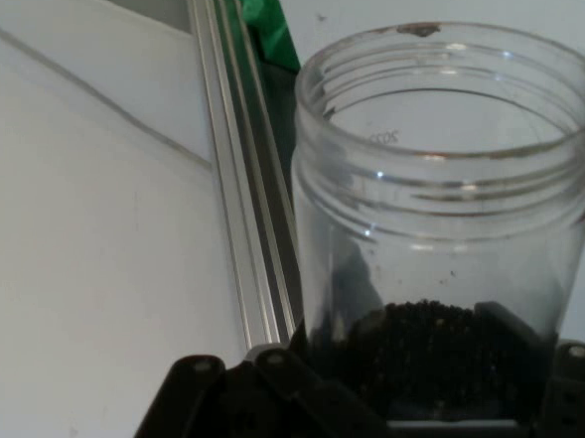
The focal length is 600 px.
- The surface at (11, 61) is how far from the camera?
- 65.1 centimetres or so.
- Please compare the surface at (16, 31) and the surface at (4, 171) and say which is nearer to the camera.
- The nearer one is the surface at (4, 171).
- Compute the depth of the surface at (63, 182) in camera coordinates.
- The camera is 59.4 centimetres from the surface at (63, 182).
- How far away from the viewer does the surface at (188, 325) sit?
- Approximately 57.0 centimetres.
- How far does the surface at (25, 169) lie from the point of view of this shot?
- Its depth is about 57.9 centimetres.
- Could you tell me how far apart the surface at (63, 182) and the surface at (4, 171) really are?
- Roughly 5.3 centimetres in a straight line.
